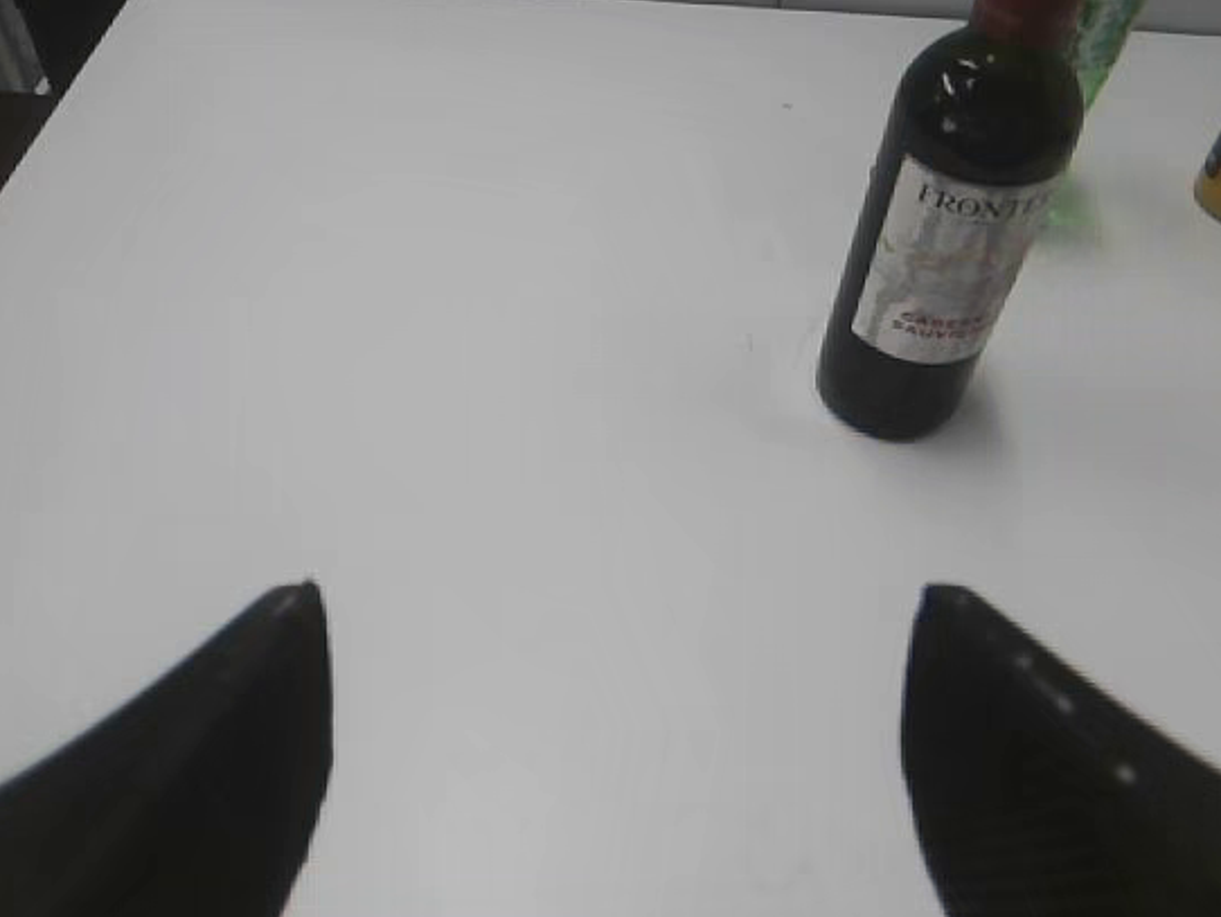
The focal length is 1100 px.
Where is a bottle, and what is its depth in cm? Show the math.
Location: (983, 129)
Endpoints: (893, 108), (1060, 175)
Span in the image = √((1060 - 893)² + (175 - 108)²) = 180 px
True span ≈ 5.7 cm
Distance from the camera = focal length · true span / span in the image = 1100 · 5.7 / 180 = 34.8 cm
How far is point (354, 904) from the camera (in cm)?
32.9
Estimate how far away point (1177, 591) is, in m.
0.419
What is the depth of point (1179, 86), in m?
0.674
